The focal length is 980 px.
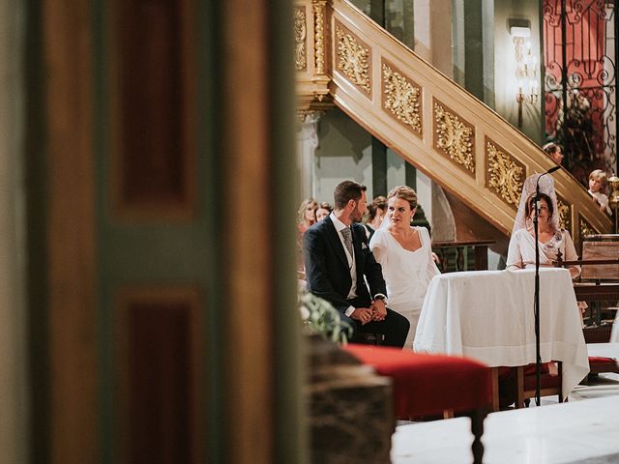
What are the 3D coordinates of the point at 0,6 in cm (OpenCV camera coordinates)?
(-58, -42, 184)

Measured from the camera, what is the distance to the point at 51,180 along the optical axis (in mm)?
1780

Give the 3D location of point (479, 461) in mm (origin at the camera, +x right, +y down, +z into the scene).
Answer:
(604, 818, 3496)

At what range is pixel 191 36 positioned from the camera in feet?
6.14

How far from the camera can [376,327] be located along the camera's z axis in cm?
679

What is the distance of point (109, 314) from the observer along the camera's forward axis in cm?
181

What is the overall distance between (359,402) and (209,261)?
2.71 feet

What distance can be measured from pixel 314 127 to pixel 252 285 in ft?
32.1

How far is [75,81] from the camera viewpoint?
1800 millimetres

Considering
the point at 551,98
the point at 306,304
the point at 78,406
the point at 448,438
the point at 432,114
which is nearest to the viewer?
the point at 78,406

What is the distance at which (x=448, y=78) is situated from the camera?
34.2 feet

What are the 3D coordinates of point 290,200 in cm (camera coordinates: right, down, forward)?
(-4, -6, 194)

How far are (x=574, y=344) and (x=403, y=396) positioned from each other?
149 inches

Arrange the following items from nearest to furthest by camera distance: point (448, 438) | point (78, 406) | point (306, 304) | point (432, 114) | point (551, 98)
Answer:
point (78, 406) → point (306, 304) → point (448, 438) → point (432, 114) → point (551, 98)

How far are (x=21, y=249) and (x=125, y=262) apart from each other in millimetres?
186

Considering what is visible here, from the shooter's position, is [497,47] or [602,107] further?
[602,107]

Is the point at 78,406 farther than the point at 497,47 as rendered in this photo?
No

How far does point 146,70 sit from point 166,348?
53 centimetres

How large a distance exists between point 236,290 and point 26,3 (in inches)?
25.6

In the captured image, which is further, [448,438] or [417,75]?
[417,75]

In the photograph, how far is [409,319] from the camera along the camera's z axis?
708cm

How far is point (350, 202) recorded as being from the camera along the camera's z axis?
6.59 m

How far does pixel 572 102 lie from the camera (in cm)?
1423
